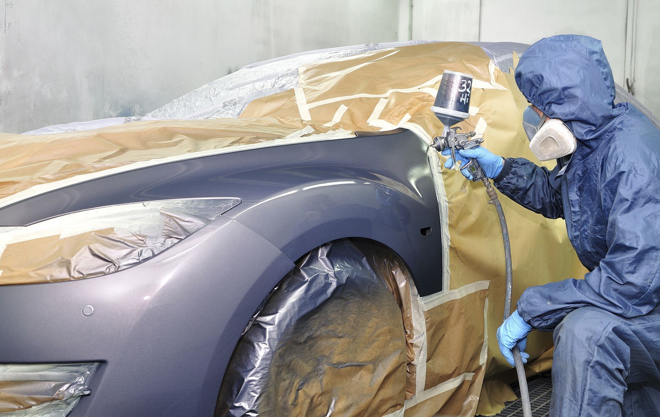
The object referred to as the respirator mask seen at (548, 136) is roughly 0.17 m long.
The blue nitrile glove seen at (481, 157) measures 0.10 m across.
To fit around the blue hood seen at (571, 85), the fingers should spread 0.22 m.
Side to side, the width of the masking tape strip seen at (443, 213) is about 0.02 m.
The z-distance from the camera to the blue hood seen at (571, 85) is 2.02 m.
